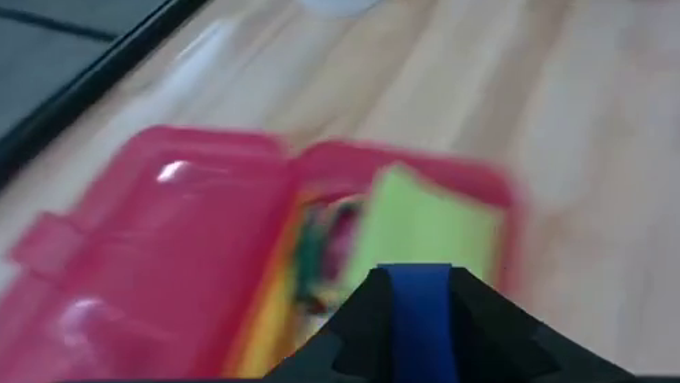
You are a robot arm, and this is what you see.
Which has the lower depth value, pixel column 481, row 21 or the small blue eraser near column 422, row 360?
I'd say the small blue eraser near column 422, row 360.
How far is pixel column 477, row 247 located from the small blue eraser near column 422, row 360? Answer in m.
approx 0.168 meters
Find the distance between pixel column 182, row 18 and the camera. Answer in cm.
48.2 centimeters from the camera.
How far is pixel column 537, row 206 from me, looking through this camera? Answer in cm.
Depth: 26.9 centimeters.
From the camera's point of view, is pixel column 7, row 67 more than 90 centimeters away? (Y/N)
Y.
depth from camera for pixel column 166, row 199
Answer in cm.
Around 32.8 centimeters.
